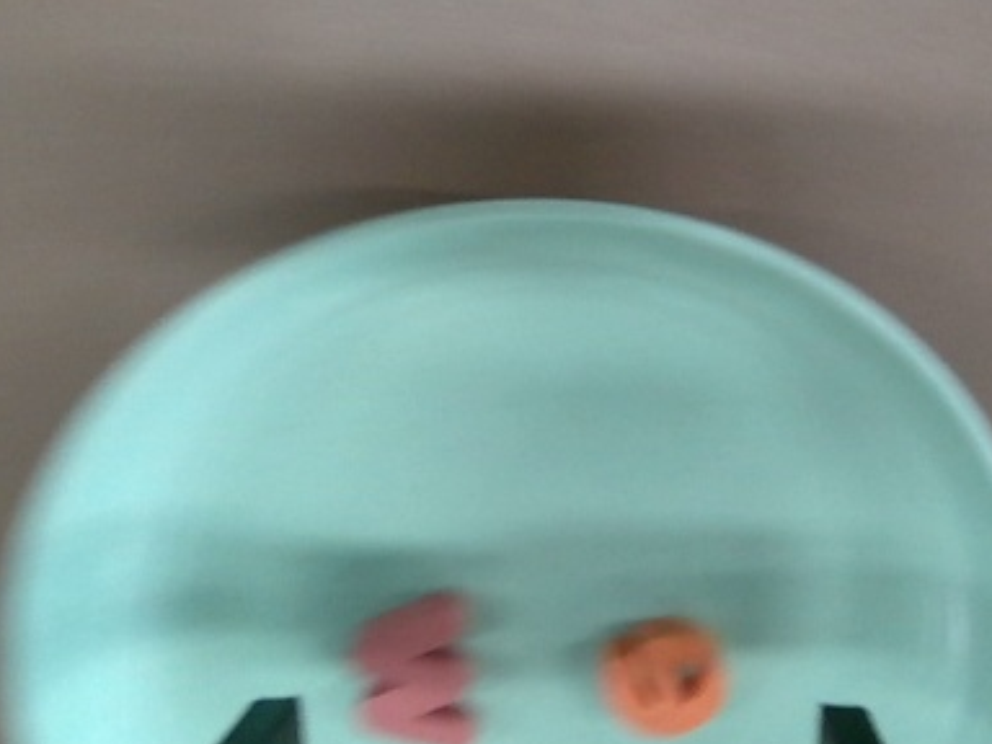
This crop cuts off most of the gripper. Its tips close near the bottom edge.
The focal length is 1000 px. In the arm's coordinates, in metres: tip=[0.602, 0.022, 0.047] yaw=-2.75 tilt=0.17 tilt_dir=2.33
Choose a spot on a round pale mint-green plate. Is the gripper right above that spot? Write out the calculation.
Round pale mint-green plate: at (595, 419)
Where the gripper would land: (566, 591)
Offset right in the picture: about 0.007 m
Offset up in the picture: about 0.038 m
Picture right, in the arm's axes = (cos(yaw), sin(yaw)) = (cos(-2.75), sin(-2.75)) = (-0.924, -0.382)
Picture up, in the arm's axes = (-sin(yaw), cos(yaw)) = (0.382, -0.924)
Move = offset right * picture right + offset up * picture up = 0.007 * (-0.924, -0.382) + 0.038 * (0.382, -0.924) = (0.008, -0.038) m
Target = tip + move = (0.602, 0.022) + (0.008, -0.038) = (0.610, -0.016) m
Length of the move = sqrt(0.008^2 + (-0.038)^2) = 0.039 m
Lined up (within 0.02 m)? 0.039 >= 0.02, so no
